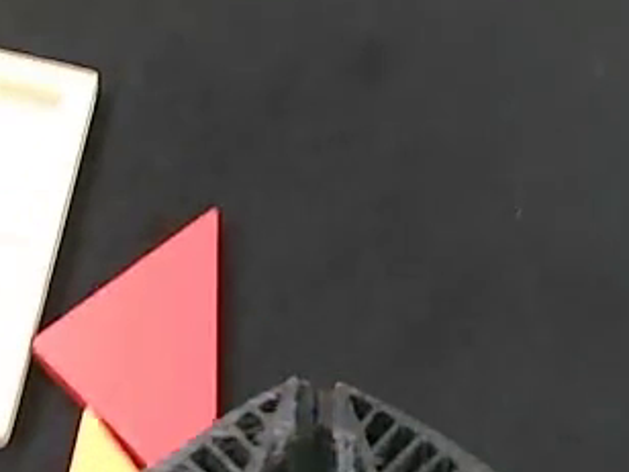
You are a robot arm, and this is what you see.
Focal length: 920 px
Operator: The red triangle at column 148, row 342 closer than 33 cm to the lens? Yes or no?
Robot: Yes
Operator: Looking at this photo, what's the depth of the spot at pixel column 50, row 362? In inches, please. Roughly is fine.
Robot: Around 10 in
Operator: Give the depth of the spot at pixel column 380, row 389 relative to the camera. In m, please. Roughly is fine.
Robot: Around 0.27 m
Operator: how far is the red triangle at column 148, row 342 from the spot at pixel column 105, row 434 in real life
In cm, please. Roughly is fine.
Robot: Around 3 cm
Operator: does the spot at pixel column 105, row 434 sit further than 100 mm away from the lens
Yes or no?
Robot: Yes
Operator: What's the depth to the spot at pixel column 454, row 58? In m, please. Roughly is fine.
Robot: Around 0.33 m
